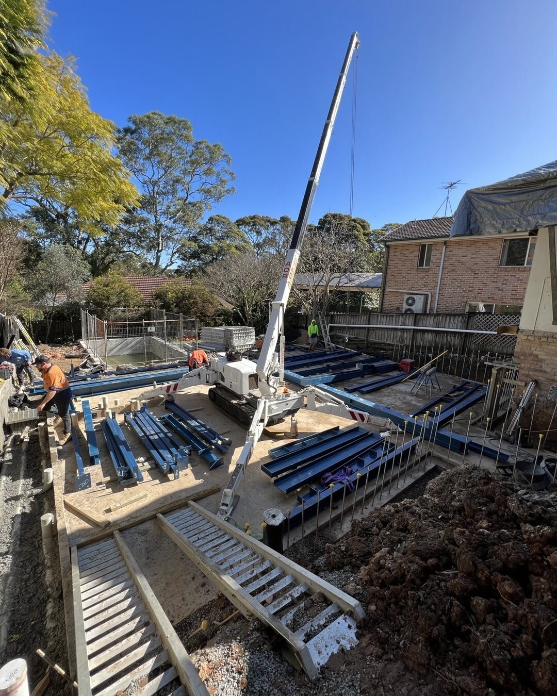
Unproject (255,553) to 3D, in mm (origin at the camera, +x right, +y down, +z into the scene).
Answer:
(-229, 2053, 3027)

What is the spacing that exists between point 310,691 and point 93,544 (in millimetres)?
3026

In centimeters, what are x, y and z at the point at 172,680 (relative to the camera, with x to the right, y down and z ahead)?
(-65, 204, 186)

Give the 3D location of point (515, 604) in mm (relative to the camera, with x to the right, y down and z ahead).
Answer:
(1544, 1669, 1971)

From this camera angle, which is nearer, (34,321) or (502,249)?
(502,249)

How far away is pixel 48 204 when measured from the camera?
21812 mm

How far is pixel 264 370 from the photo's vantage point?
589 cm

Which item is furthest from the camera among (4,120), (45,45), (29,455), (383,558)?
(4,120)

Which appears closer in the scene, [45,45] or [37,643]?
[37,643]

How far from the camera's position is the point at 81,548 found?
3.50 m

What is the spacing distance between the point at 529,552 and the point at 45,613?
14.5 feet

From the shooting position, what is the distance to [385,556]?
2.68 metres

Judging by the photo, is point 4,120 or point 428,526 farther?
point 4,120

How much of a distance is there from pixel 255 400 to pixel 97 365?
7.27 metres

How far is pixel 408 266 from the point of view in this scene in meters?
14.7

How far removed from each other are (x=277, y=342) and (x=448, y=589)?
4733 mm

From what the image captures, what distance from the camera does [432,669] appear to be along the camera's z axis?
1804mm

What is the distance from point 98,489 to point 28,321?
14.9 meters

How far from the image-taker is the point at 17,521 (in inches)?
165

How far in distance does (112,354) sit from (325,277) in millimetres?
11140

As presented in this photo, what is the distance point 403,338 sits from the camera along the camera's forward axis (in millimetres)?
12633

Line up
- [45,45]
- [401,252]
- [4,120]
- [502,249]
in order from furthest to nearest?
[401,252] → [502,249] → [4,120] → [45,45]

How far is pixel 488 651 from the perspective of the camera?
174 cm
